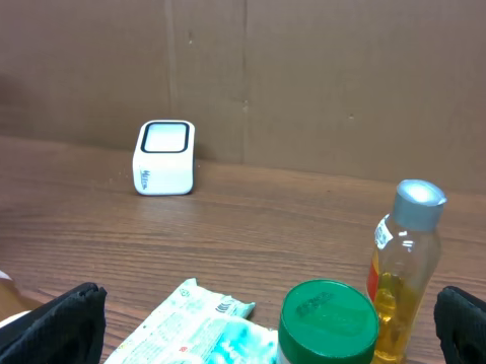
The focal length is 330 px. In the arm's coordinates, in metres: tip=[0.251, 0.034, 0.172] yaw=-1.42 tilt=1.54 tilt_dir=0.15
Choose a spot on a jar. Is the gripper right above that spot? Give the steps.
Jar: at (329, 323)
Going straight down, the gripper lands: below the image
Gap right in the image ≈ 0.038 m
Gap up in the image ≈ 0.076 m
Image right, in the arm's axes = (cos(yaw), sin(yaw)) = (cos(-1.42), sin(-1.42)) = (0.150, -0.989)
Image up, in the arm's axes = (-sin(yaw), cos(yaw)) = (0.989, 0.150)
Move = gap right × image right + gap up × image up = 0.038 × (0.150, -0.989) + 0.076 × (0.989, 0.150) = (0.081, -0.026) m
New position = tip + move = (0.251, 0.034) + (0.081, -0.026) = (0.332, 0.008) m
Length of the move = √(0.081² + (-0.026)²) = 0.085 m
Lined up (within 0.02 m)? 0.085 ≥ 0.02, so no
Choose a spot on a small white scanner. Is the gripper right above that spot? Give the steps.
Small white scanner: at (165, 157)
Going straight down, the gripper lands: below the image
Gap right in the image ≈ -0.166 m
Gap up in the image ≈ 0.395 m
Image right, in the arm's axes = (cos(yaw), sin(yaw)) = (cos(-1.42), sin(-1.42)) = (0.150, -0.989)
Image up, in the arm's axes = (-sin(yaw), cos(yaw)) = (0.989, 0.150)
Move = gap right × image right + gap up × image up = -0.166 × (0.150, -0.989) + 0.395 × (0.989, 0.150) = (0.366, 0.223) m
New position = tip + move = (0.251, 0.034) + (0.366, 0.223) = (0.617, 0.257) m
Length of the move = √(0.366² + 0.223²) = 0.429 m
Lined up (within 0.02 m)? 0.429 ≥ 0.02, so no
